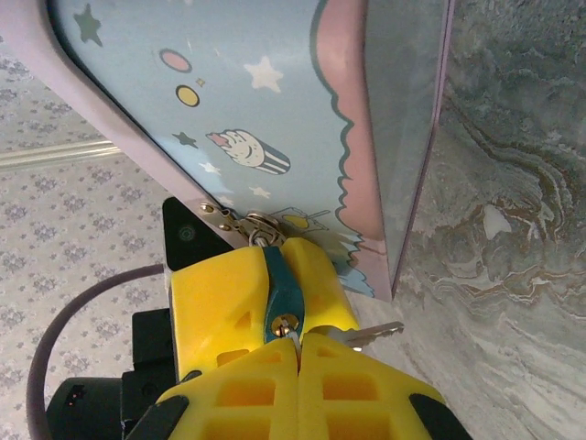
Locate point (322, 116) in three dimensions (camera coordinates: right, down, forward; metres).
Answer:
(0.005, -0.018, 0.062)

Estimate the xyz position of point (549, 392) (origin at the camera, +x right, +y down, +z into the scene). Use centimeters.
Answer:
(11.8, 8.0, 16.4)

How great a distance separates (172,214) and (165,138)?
99mm

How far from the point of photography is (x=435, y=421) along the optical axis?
2.20 inches

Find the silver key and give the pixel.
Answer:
(374, 331)

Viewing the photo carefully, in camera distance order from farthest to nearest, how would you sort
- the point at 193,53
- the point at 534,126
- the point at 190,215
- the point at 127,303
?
the point at 127,303 → the point at 190,215 → the point at 534,126 → the point at 193,53

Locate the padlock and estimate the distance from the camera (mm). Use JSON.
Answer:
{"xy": [277, 289], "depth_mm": 97}

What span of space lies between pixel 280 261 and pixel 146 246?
0.740m

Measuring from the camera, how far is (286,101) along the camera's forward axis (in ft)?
0.202

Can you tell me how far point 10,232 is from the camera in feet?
2.537

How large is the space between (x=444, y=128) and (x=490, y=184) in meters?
0.053

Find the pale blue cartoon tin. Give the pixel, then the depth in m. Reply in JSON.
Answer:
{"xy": [256, 110], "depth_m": 0.066}

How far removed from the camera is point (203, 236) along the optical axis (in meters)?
0.175

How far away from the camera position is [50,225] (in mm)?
780

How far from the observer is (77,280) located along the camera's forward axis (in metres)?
0.749

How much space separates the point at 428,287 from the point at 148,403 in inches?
8.54

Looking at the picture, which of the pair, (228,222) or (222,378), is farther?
(228,222)

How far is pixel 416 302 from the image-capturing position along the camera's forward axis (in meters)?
0.312

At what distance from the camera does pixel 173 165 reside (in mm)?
96

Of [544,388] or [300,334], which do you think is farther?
[544,388]
